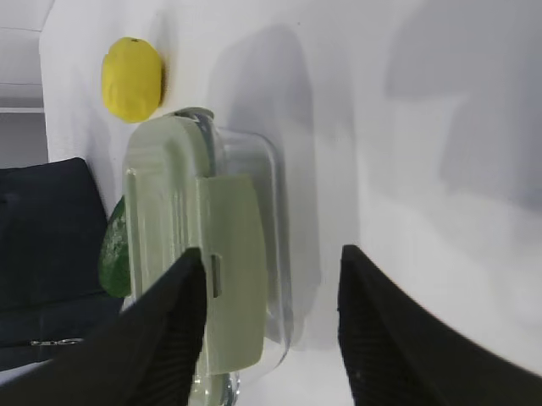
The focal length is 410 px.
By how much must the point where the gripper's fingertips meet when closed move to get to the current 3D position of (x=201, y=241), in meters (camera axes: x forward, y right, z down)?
(0.050, -0.029, -0.004)

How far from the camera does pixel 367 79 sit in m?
0.163

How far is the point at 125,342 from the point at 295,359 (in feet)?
0.545

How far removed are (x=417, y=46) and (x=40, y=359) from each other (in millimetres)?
507

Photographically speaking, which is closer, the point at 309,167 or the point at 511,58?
the point at 511,58

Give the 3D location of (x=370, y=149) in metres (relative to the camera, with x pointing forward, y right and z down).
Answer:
(0.165, 0.039, -0.016)

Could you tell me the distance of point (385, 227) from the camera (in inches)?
6.39

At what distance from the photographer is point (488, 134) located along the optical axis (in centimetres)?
12.6

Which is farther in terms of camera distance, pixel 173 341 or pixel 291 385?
pixel 291 385

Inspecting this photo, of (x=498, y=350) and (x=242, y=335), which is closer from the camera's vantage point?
(x=498, y=350)

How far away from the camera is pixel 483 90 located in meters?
0.127

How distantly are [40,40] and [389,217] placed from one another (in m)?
0.961

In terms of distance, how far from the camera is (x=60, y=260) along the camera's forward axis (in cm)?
45.1

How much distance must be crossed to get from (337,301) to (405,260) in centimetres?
4.3

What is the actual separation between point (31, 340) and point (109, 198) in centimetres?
17.3

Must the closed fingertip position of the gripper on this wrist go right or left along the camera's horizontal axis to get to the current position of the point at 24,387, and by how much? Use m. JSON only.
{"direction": "left", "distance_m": 0.034}

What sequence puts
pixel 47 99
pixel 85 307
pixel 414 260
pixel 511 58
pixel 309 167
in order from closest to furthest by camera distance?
pixel 511 58, pixel 414 260, pixel 309 167, pixel 85 307, pixel 47 99

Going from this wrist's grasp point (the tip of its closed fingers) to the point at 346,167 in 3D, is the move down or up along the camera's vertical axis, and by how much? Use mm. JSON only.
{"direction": "up", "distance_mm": 35}

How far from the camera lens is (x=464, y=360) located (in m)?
0.067

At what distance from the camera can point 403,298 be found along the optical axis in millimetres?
89

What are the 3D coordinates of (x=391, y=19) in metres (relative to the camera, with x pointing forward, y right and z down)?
(0.151, 0.043, -0.061)

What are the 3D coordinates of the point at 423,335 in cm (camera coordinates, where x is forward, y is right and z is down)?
(7.5, 2.7, 2.6)

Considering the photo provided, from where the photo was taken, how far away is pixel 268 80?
0.218 metres

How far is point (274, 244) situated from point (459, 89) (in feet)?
0.402

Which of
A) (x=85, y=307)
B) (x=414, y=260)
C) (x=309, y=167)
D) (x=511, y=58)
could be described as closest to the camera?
(x=511, y=58)

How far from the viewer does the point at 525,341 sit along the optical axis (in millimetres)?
123

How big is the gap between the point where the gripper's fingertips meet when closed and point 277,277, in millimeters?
102
